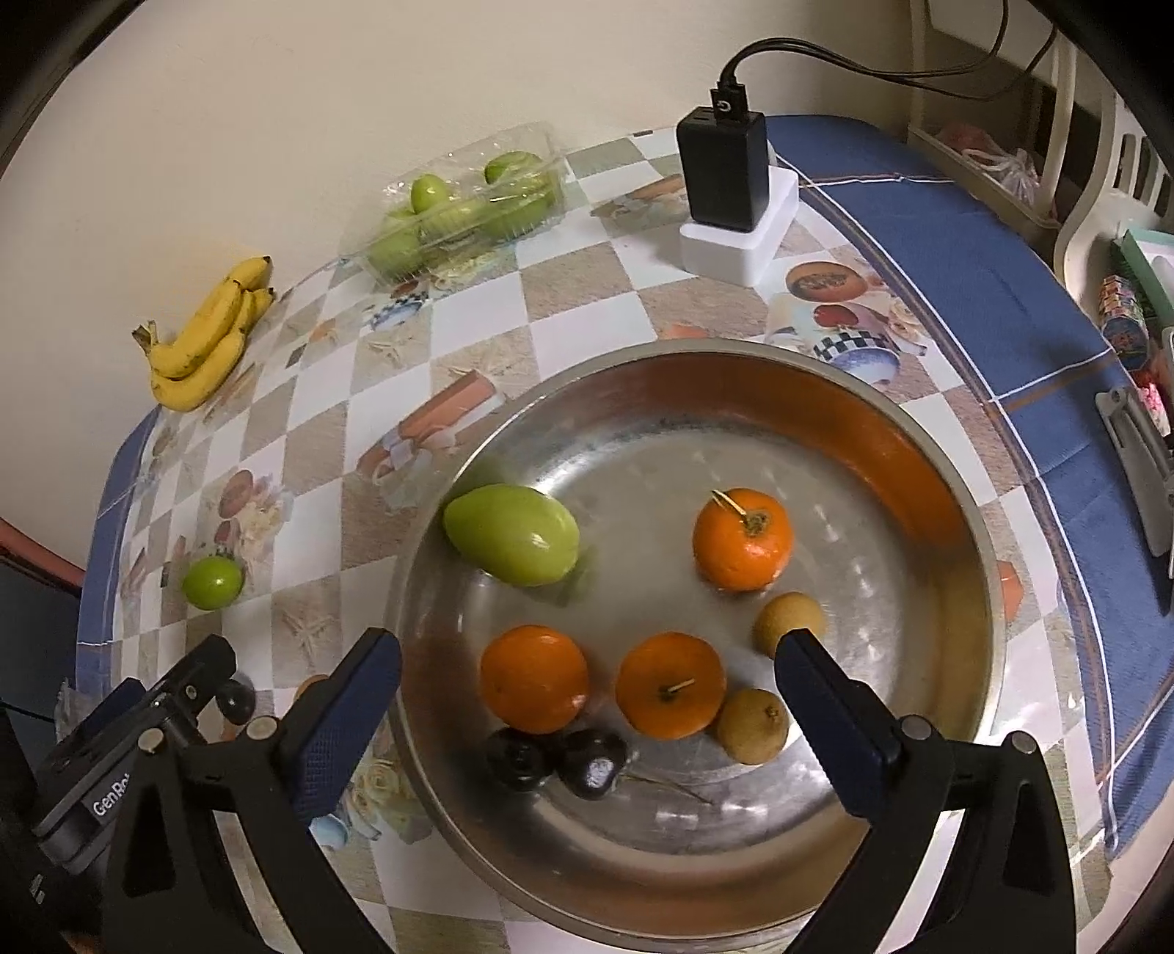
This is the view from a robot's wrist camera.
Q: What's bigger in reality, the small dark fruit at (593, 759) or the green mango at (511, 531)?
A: the green mango
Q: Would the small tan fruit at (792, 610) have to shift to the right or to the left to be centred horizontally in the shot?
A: left
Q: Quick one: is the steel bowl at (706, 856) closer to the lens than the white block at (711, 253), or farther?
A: closer
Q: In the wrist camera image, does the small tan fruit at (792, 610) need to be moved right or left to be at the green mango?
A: left
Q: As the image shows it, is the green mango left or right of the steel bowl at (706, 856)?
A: left
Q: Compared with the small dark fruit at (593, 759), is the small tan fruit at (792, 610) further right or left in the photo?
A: right
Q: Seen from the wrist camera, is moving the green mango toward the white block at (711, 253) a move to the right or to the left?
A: right
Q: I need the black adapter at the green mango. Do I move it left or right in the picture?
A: left
